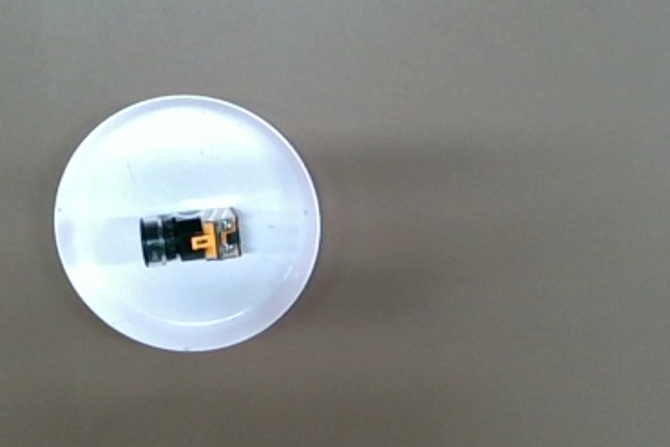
Looking through the camera, the component located at (207,234) is about 478 millimetres away.
The width of the component located at (207,234) is 32 millimetres.
Taking its longest dimension, the component located at (207,234) measures about 66 millimetres.
